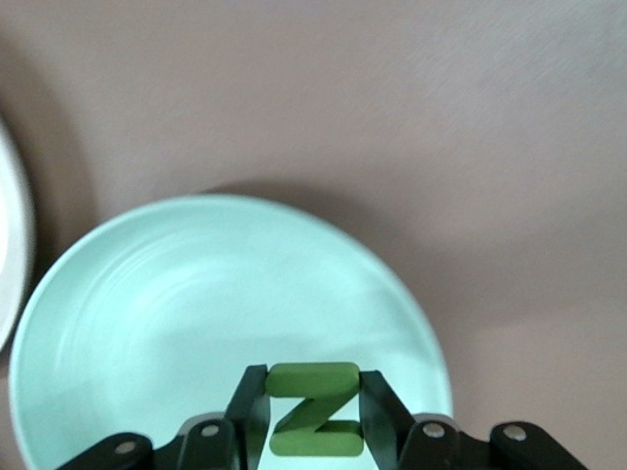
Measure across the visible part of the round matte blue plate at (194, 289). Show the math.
Real size: about 18.2 cm
Edges: (11, 353), (406, 291)
Apparent size = sqrt((406 - 11)^2 + (353 - 291)^2) = 400 px
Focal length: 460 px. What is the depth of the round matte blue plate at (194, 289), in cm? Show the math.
Depth = focal length * real size / apparent size = 460 * 18.2 / 400 = 20.9 cm
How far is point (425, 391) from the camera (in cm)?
20.3
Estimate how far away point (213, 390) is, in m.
0.227
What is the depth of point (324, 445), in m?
0.140
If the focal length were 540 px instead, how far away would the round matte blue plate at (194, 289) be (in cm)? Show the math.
Depth = focal length * real size / apparent size = 540 * 18.2 / 400 = 24.6 cm
